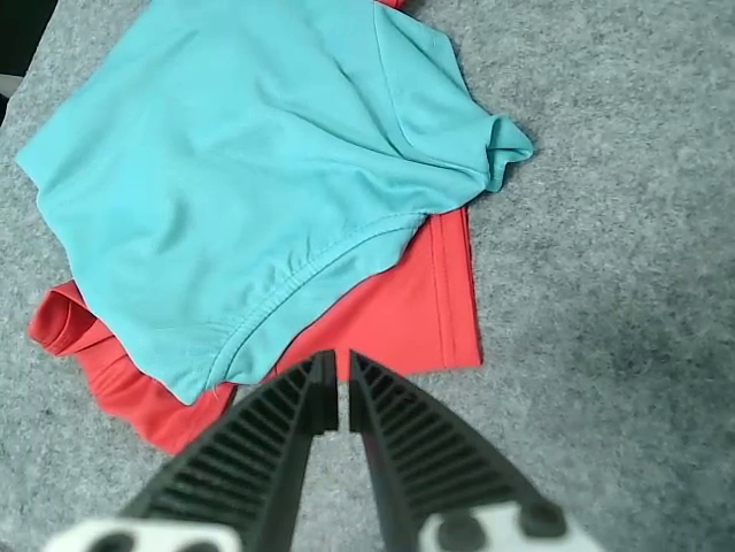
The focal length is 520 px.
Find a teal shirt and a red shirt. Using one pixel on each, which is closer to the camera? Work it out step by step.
Teal shirt: at (252, 197), depth ~ 29.0 cm
Red shirt: at (396, 317), depth ~ 26.3 cm
Comparison: 26.3 < 29.0
Answer: red shirt
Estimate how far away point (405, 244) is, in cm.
26.4
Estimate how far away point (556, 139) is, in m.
0.27
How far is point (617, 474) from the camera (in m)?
0.22
